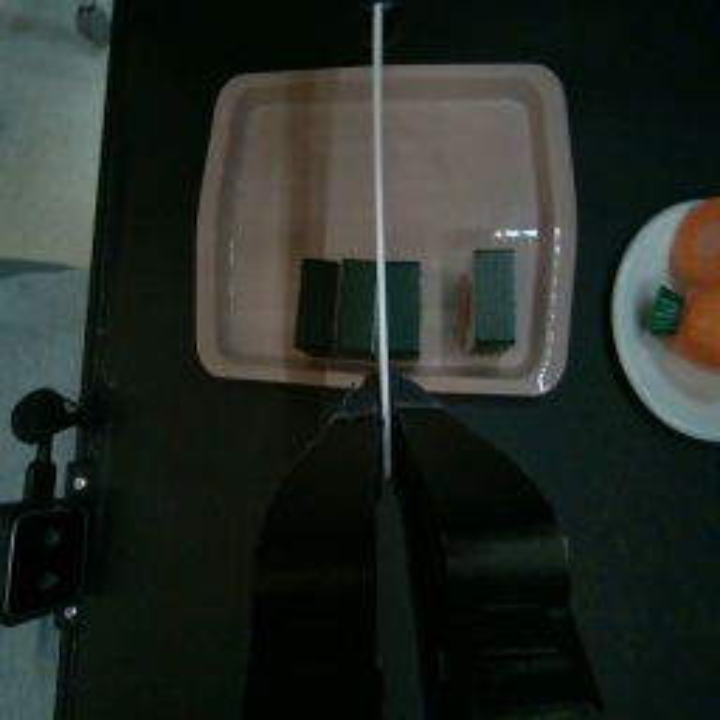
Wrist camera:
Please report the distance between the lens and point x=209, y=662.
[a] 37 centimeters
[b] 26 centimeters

b

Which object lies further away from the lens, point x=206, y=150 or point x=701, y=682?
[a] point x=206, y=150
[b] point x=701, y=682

a

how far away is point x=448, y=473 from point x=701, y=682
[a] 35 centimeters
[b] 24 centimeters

b

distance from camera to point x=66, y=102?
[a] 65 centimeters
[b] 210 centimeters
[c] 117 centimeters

c

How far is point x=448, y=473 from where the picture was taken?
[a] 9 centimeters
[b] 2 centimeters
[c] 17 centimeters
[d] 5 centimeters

a

